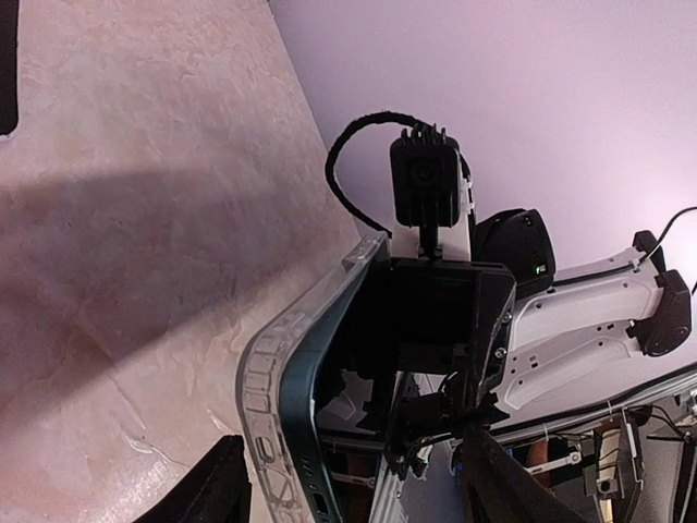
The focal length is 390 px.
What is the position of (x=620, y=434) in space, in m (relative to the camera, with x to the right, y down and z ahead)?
(0.565, 0.359, 0.609)

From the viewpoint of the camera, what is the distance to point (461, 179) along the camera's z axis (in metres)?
0.207

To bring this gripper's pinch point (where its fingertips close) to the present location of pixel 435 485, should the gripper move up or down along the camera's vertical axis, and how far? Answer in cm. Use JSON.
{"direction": "down", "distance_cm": 32.9}

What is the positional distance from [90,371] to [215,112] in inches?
10.27

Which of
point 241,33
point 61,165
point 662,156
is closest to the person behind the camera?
point 61,165

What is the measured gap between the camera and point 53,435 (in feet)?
0.403

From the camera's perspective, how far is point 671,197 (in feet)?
1.691

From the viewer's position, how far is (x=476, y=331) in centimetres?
17.7

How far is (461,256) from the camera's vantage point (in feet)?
0.765

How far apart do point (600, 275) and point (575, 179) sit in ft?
1.019

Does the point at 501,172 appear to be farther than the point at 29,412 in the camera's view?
Yes

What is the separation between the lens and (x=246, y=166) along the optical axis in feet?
1.176

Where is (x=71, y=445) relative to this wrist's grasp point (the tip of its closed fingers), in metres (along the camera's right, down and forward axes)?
(-0.128, 0.032, 0.035)

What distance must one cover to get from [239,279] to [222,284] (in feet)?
0.073

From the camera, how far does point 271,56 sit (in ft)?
1.663

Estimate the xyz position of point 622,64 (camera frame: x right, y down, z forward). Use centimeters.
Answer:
(47.7, -34.5, 49.2)

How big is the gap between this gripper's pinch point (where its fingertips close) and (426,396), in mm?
452

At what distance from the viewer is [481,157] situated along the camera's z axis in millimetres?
608

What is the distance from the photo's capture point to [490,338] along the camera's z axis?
17.5 cm

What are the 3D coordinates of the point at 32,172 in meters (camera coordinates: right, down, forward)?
(-0.163, -0.046, 0.147)

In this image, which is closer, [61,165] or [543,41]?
[61,165]

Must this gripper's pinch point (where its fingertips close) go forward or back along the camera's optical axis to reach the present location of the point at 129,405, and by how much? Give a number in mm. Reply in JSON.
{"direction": "forward", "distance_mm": 74}

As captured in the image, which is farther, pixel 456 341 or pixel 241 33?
pixel 241 33

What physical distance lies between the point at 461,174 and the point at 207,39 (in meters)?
0.320

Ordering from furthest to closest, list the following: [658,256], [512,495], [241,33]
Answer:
1. [241,33]
2. [658,256]
3. [512,495]

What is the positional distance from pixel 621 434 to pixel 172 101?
91.8 cm

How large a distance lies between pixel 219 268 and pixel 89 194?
11.6cm
